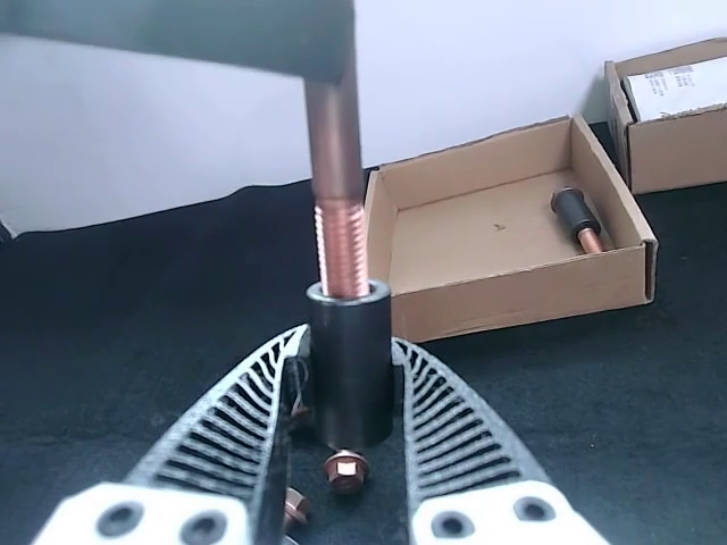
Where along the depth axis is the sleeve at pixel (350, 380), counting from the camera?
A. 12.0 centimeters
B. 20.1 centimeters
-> A
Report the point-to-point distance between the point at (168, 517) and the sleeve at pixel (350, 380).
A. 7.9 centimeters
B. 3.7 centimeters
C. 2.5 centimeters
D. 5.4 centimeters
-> D
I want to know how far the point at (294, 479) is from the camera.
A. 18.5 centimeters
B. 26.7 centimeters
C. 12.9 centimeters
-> B
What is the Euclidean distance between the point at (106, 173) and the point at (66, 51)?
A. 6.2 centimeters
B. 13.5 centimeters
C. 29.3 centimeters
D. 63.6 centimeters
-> B
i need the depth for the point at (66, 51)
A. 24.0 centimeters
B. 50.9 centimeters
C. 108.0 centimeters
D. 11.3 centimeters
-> B
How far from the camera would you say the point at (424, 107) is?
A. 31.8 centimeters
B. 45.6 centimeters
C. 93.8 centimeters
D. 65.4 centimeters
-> B
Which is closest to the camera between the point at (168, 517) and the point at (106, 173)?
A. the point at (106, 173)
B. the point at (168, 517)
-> B
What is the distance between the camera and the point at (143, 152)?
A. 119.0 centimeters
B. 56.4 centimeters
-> B
